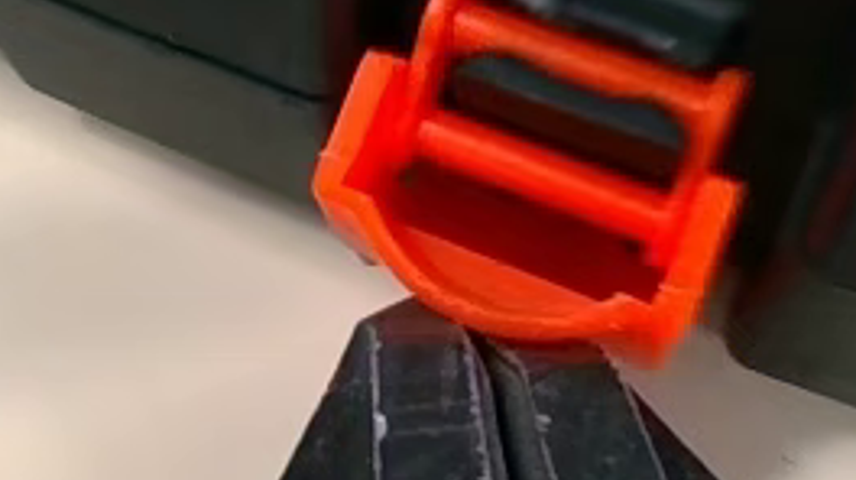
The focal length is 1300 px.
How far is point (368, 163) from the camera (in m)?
0.10
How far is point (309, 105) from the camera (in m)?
0.11
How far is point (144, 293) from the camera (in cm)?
13.0
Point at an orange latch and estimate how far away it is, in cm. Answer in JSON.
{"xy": [536, 176], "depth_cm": 9.4}
